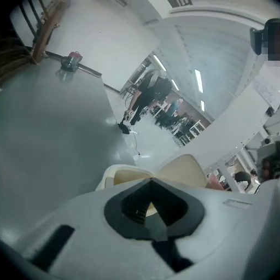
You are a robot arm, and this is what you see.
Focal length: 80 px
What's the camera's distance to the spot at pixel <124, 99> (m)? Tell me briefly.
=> 3.32 m.
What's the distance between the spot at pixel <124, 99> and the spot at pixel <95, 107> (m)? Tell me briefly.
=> Estimated: 2.47 m.
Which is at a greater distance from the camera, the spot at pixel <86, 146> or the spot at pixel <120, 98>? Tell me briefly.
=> The spot at pixel <120, 98> is further away.
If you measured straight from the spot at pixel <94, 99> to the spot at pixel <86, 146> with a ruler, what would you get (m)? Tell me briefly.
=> approx 1.02 m
